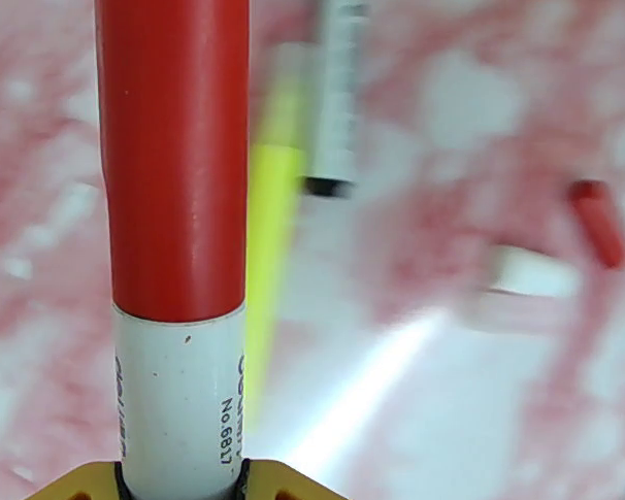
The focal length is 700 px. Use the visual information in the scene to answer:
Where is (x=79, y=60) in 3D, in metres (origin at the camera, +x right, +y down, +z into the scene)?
(-0.075, -0.061, 0.212)

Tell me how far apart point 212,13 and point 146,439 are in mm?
48

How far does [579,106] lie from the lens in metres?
0.28

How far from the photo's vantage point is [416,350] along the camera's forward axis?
256mm

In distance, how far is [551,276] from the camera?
0.26m

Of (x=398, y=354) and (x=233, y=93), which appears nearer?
(x=233, y=93)

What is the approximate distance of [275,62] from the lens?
0.767ft

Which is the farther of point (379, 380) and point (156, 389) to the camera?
point (379, 380)

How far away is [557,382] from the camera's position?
0.28 metres

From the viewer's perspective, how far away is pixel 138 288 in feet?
0.24

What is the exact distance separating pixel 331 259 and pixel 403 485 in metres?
0.09

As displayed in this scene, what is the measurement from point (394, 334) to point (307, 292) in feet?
0.12

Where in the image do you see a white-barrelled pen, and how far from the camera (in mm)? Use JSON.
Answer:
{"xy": [177, 384], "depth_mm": 76}

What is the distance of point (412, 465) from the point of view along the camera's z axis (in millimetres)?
258

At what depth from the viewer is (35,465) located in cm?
21.2

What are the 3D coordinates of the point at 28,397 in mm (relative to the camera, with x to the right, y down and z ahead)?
(-90, 50, 211)

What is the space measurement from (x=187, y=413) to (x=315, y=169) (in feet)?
0.52

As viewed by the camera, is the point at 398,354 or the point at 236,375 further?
the point at 398,354
